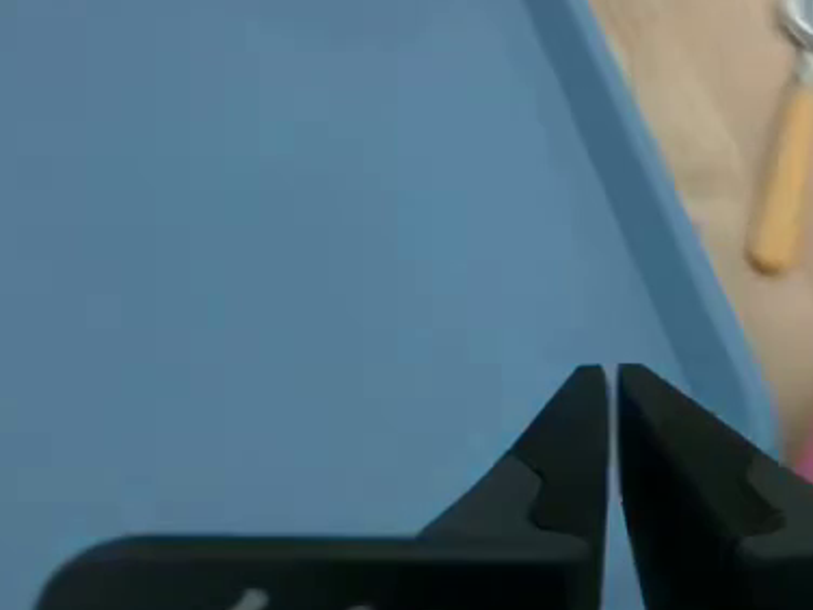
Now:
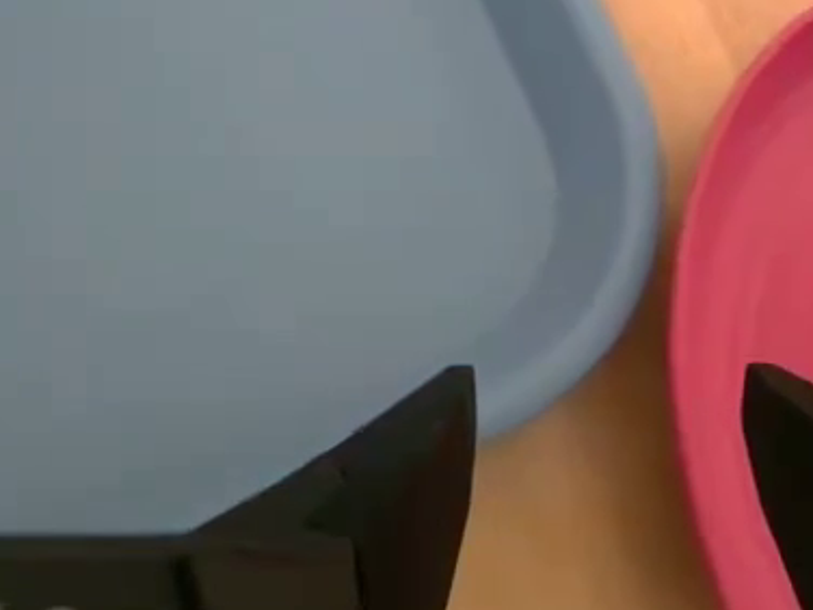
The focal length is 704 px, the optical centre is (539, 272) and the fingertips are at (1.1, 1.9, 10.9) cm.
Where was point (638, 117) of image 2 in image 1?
[755, 378]
